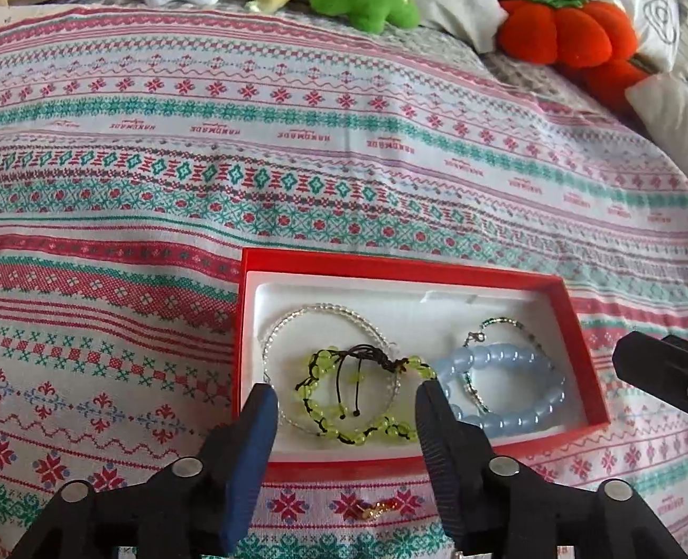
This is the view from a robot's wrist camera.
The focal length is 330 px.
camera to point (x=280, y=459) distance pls 5.1in
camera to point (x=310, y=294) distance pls 7.3in
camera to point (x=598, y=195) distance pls 14.2in
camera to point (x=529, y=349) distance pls 7.6in
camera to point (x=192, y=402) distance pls 6.8in
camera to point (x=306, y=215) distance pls 9.7in
